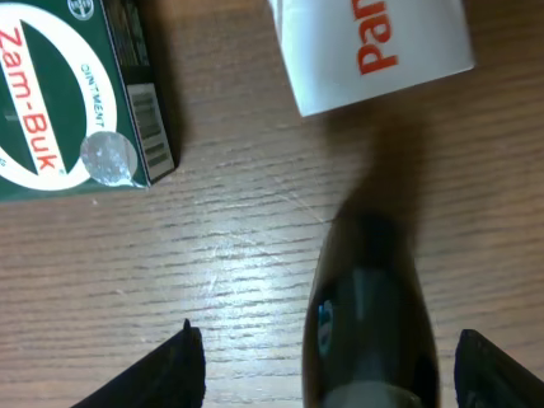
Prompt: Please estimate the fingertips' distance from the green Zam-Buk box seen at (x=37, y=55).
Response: 121 mm

